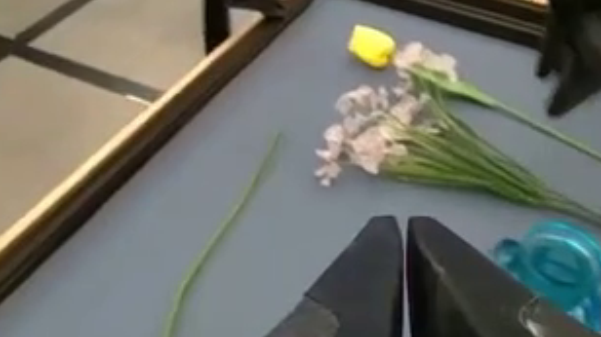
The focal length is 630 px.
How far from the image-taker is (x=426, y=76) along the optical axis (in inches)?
23.48

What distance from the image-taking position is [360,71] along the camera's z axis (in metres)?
0.647

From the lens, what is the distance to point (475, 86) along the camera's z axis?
24.47 inches

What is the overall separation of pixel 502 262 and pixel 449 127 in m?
0.212

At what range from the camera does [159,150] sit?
1.830ft

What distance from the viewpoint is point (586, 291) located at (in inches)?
12.77

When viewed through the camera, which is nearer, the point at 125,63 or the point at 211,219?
the point at 211,219

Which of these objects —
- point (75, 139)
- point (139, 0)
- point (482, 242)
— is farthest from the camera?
point (139, 0)

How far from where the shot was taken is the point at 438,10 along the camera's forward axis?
718 mm

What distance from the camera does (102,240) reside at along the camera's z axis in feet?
1.599

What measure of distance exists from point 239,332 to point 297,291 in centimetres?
5.1

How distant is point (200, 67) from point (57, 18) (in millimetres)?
1758

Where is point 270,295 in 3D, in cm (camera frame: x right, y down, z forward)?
(-2.0, 8.9, 45.4)

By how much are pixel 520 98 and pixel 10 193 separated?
53.30 inches

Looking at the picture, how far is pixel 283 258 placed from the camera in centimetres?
47.8

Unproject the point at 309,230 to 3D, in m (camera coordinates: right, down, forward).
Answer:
(0.008, 0.048, 0.497)

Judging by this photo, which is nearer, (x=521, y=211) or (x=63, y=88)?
(x=521, y=211)

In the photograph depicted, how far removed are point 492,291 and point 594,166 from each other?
53.5 cm

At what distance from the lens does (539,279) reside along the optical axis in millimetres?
329

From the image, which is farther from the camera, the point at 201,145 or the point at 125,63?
the point at 125,63

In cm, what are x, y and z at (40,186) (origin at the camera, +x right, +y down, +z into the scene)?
(-64.2, 4.1, 161.4)

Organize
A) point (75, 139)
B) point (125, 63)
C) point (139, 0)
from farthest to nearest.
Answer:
point (139, 0), point (125, 63), point (75, 139)
